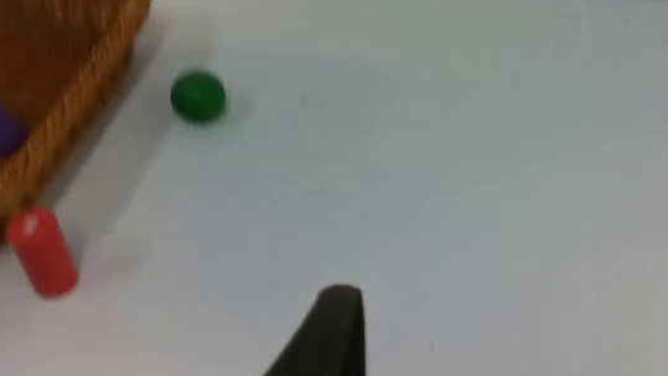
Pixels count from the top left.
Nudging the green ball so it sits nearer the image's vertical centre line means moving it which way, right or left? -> right
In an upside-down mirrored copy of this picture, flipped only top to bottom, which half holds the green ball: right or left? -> left
